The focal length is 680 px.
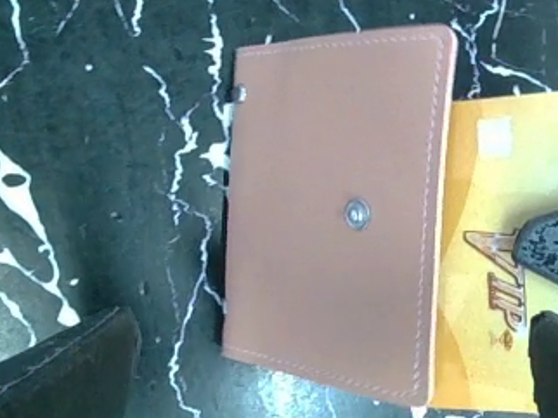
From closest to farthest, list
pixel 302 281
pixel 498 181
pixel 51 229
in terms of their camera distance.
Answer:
pixel 498 181 → pixel 302 281 → pixel 51 229

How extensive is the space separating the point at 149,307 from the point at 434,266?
4.14 inches

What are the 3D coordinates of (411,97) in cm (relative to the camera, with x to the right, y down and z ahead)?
(3.6, -3.0, 18.0)

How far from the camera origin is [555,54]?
26.6 cm

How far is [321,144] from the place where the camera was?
202 mm

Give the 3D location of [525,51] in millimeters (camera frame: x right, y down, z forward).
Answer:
(98, -63, 264)

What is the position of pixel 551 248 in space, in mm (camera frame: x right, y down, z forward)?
(68, 10, 164)

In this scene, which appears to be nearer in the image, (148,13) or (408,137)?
(408,137)

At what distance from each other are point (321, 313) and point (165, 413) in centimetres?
7.4

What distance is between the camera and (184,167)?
236mm

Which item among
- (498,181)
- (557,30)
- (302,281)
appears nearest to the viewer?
(498,181)

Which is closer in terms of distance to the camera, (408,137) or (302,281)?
(408,137)

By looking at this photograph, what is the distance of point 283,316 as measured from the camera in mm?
211

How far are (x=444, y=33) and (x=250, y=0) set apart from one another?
88mm

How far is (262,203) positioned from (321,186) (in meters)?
0.027

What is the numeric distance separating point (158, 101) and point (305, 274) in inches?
3.14

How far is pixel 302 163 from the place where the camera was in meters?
0.208

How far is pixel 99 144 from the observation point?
0.230m

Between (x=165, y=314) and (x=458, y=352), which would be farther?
(x=165, y=314)

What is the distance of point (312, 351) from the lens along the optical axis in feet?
0.659

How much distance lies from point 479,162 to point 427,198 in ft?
0.056

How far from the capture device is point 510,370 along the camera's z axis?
0.177 meters

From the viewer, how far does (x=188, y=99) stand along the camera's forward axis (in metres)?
0.236
